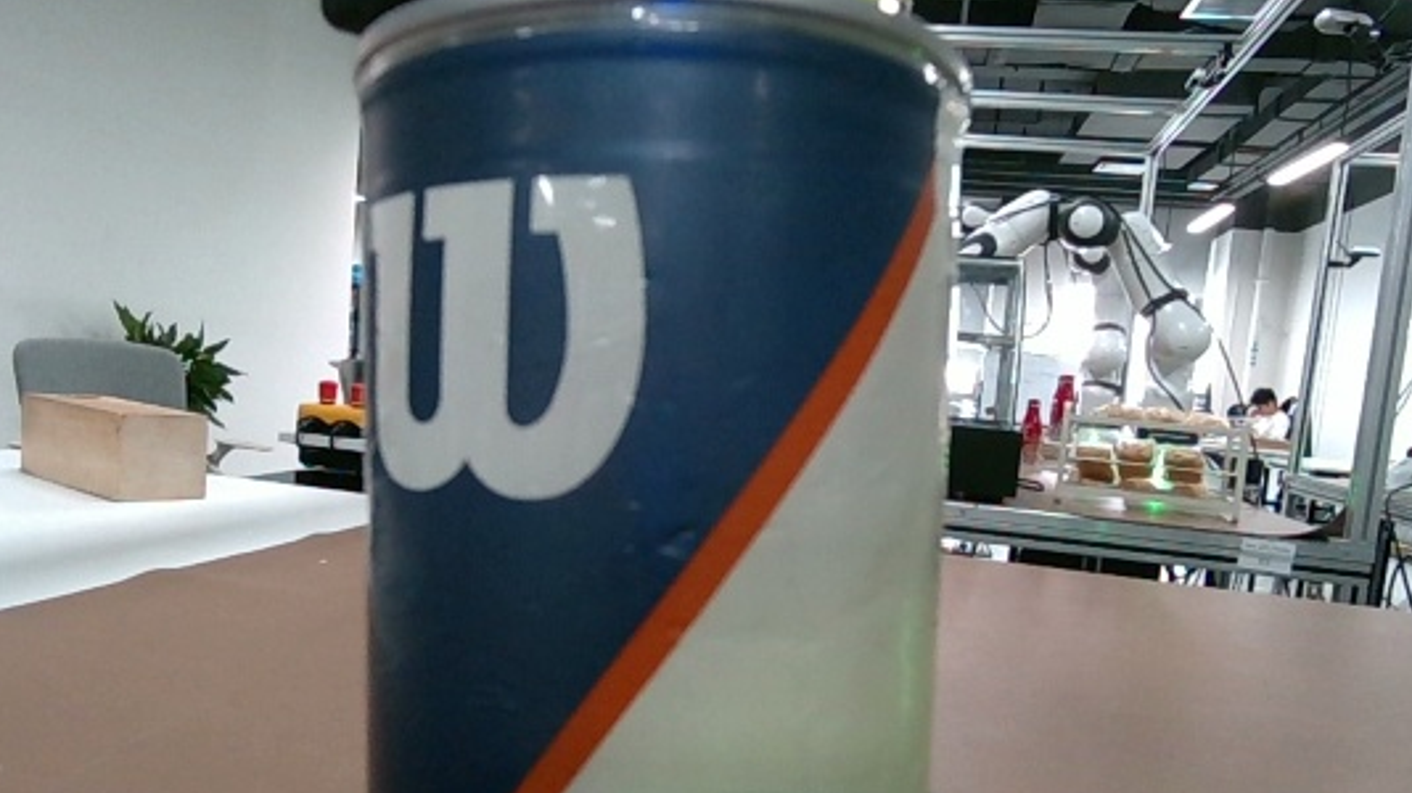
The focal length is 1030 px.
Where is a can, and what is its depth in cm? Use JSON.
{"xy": [657, 188], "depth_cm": 8.9}
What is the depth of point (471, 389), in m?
0.094
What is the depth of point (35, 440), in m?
1.150
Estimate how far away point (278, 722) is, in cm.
46.2
